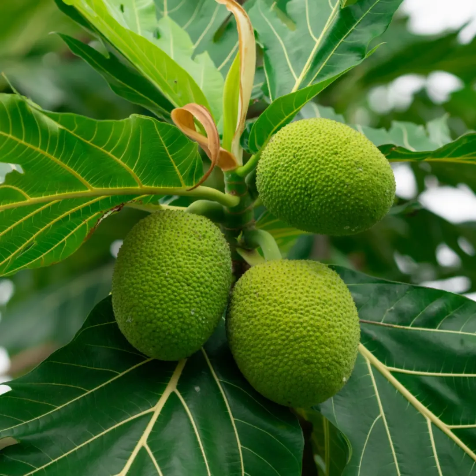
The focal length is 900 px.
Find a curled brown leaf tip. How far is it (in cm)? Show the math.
Pixel: (203, 141)
Edges: (184, 105), (224, 170)
Span in pixels = √((224 - 184)² + (170 - 105)²) = 76 px
Real span ≈ 7.7 cm
Depth = focal length · real span / span in pixels = 900 · 7.7 / 76 = 91.2 cm
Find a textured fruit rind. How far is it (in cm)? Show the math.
Pixel: (293, 331)
Edges: (272, 261), (315, 404)
Span in pixels = √((315 - 272)² + (404 - 261)²) = 149 px
Real span ≈ 14.2 cm
Depth = focal length · real span / span in pixels = 900 · 14.2 / 149 = 85.8 cm
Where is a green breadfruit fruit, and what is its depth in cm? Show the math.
Pixel: (171, 283)
Edges: (156, 357), (184, 212)
Span in pixels = √((184 - 156)² + (357 - 212)²) = 148 px
Real span ≈ 14.1 cm
Depth = focal length · real span / span in pixels = 900 · 14.1 / 148 = 85.7 cm
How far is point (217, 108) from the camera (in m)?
1.04
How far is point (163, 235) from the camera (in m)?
0.87
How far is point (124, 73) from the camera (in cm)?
105.5
